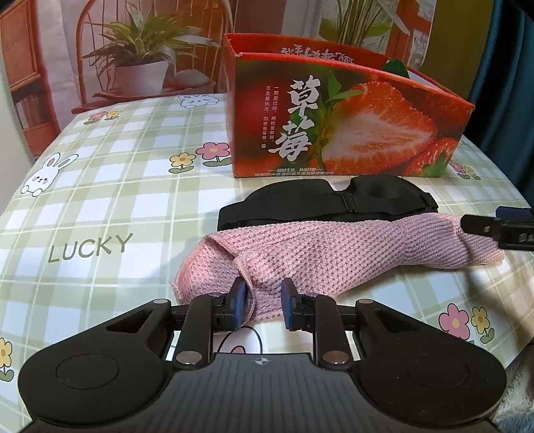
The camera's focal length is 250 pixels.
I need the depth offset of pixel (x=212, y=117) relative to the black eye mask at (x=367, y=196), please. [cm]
13.1 centimeters.
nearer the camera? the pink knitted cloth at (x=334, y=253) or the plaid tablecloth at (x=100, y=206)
The pink knitted cloth.
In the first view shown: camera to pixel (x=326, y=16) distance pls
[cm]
40.6 centimeters.
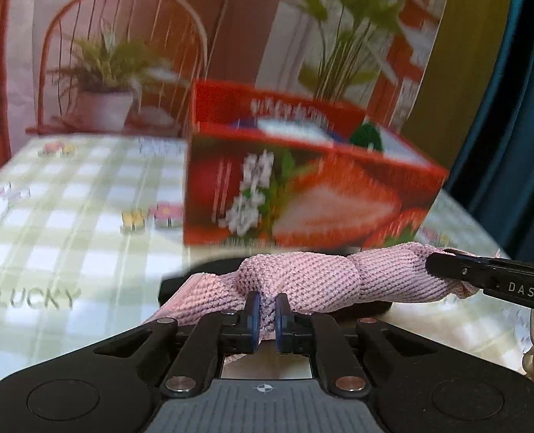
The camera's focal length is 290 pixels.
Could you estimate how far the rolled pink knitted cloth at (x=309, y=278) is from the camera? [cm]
14.8 centimeters.
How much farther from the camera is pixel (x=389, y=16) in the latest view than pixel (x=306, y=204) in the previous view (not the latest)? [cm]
28.8 centimeters.
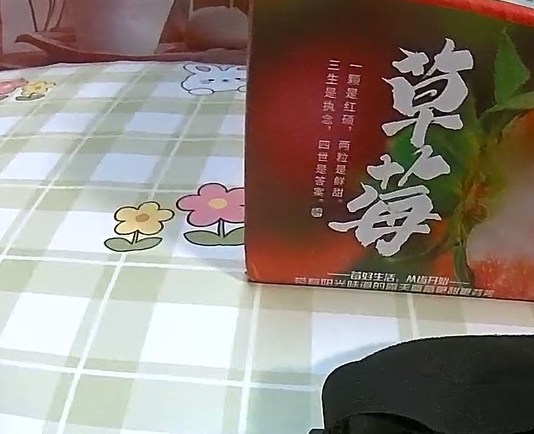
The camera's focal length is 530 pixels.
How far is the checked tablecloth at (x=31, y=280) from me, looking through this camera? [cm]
22.2 centimeters.
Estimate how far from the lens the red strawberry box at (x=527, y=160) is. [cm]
17.4 centimeters.
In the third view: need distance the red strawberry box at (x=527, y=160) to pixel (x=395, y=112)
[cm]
5.2 centimeters.
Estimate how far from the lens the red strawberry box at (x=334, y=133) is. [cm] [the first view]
22.3 centimeters.
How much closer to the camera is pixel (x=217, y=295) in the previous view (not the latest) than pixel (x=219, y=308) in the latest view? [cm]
7.6 centimeters.
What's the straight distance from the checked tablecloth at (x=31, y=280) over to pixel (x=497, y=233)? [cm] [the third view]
20.0 centimeters.
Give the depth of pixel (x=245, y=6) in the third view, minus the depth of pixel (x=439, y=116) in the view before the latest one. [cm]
-12.5 centimeters.
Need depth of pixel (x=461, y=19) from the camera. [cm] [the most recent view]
15.0 centimeters.
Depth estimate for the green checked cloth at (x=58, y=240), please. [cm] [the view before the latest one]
24.1 centimeters.
